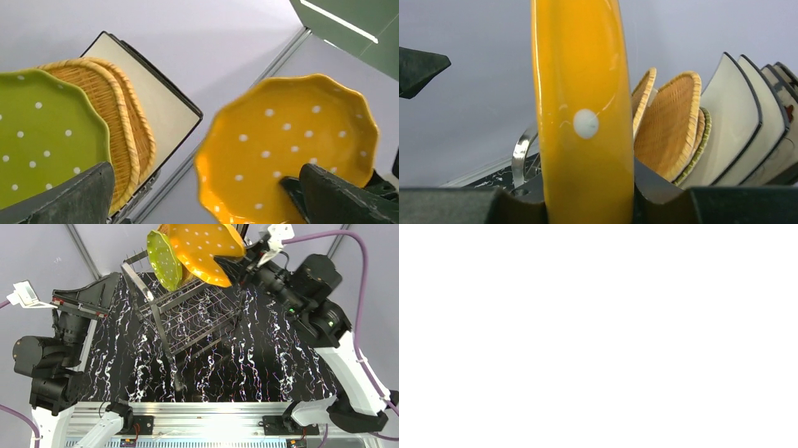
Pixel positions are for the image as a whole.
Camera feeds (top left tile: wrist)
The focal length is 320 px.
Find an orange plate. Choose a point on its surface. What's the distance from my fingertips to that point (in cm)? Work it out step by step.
Where the fingertips would meet: at (209, 172), depth ≈ 14.9 cm
Orange plate: at (286, 148), depth ≈ 34.2 cm
Ahead = object depth - fingertip depth = 34.2 - 14.9 = 19.3 cm
Right of the fingertips ≈ 8.0 cm
Down from the fingertips ≈ 0.0 cm
Distance = √(ahead² + right² + down²) = √(19.3² + 8.0² + 0.0²) = 20.9 cm
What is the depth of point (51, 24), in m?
0.628
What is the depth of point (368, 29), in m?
1.605
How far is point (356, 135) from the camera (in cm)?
34.1
